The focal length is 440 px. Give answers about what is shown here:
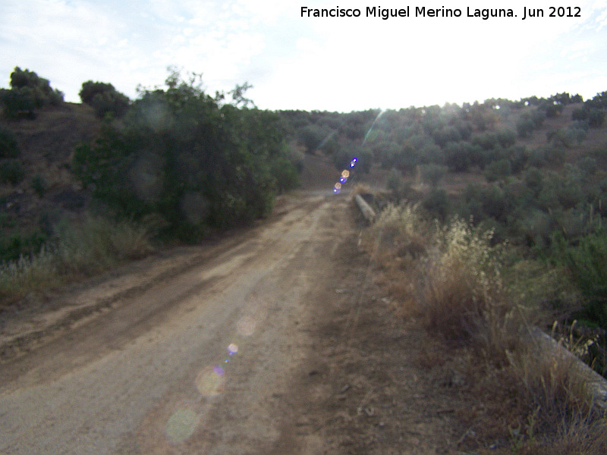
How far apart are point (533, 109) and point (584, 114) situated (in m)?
11.7

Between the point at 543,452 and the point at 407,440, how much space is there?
3.01ft

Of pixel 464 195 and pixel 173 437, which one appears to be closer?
pixel 173 437

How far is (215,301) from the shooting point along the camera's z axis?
7094mm

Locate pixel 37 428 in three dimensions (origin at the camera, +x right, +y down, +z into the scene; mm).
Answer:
(-2161, 1637, 3564)

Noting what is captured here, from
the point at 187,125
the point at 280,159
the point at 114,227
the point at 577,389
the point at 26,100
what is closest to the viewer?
the point at 577,389

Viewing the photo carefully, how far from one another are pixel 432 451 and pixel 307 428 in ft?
3.18

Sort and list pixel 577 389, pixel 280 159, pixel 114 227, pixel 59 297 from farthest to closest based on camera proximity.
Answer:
1. pixel 280 159
2. pixel 114 227
3. pixel 59 297
4. pixel 577 389

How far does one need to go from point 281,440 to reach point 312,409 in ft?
1.75

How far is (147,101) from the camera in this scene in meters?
14.0

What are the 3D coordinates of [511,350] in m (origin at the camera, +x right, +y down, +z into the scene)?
(1.96, 1.16, 4.13)

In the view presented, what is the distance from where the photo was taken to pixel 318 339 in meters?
5.44

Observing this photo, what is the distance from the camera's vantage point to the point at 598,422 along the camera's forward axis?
287cm

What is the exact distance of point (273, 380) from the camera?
4.36 metres

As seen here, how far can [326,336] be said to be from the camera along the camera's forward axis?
18.2 ft

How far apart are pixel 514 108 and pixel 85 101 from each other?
51.8 metres

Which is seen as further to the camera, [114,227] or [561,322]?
[114,227]

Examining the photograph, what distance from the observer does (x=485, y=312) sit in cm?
444

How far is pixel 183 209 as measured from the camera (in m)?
14.0

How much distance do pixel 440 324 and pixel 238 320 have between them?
272 cm

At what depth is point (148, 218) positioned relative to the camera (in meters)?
12.7

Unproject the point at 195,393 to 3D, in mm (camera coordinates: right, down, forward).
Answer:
(-1010, 1549, 4098)

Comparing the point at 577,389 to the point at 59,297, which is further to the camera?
the point at 59,297
